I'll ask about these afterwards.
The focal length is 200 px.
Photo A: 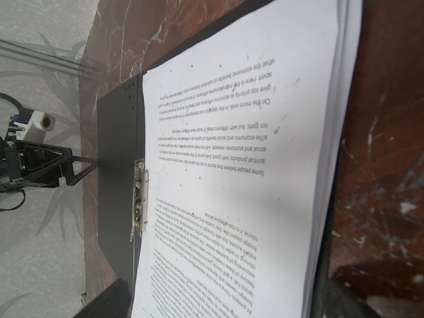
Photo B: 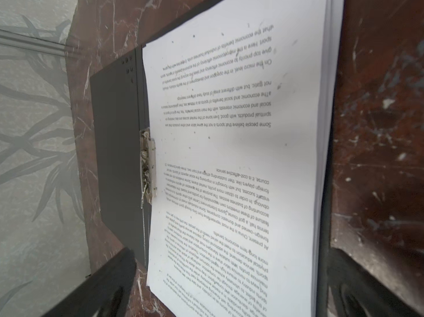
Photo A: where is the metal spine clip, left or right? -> left
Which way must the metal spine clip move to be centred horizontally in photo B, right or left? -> right
